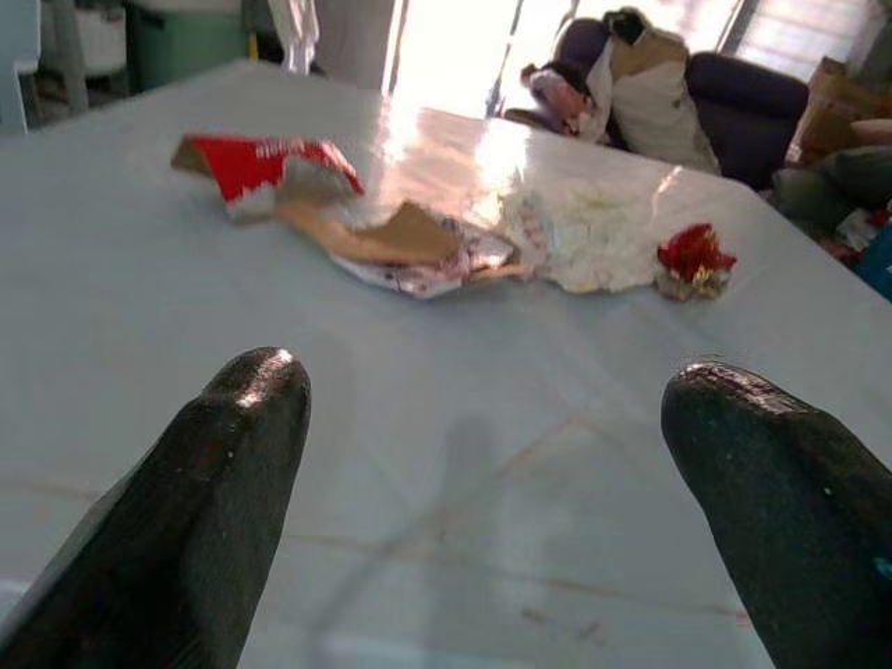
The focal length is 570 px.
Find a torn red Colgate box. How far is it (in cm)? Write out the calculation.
Pixel: (258, 173)
Opposite edges: (202, 175), (359, 182)
Apparent span = sqrt((359 - 202)^2 + (182 - 175)^2) = 157 px
Actual span: about 10.9 cm
Distance from the camera = focal length * actual span / apparent span = 570 * 10.9 / 157 = 39.6 cm
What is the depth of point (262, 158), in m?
0.37
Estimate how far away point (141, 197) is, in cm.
36.4
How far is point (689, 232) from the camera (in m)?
0.43
